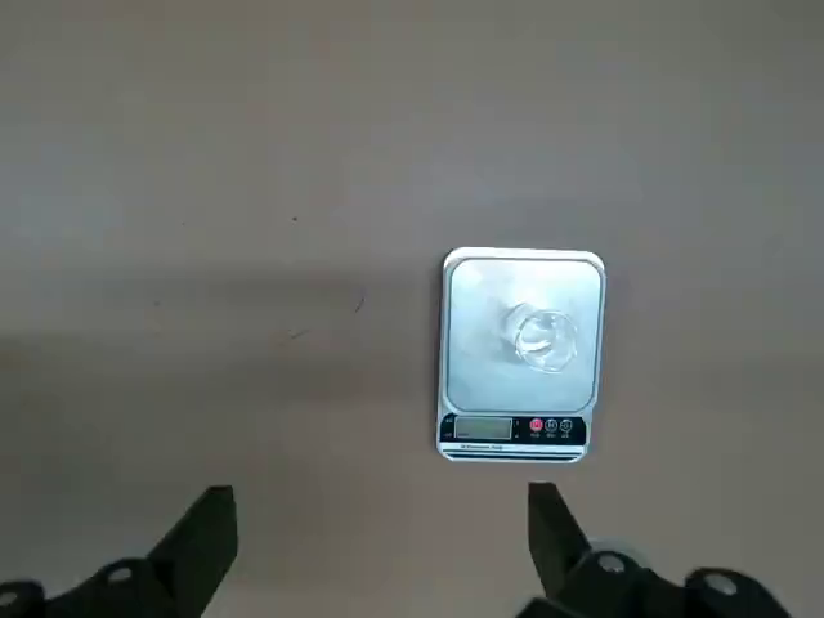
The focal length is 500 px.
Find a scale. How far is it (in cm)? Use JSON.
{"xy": [522, 309], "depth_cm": 44.1}
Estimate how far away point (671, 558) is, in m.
0.512
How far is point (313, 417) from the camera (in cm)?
48.7
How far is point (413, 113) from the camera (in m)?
0.446
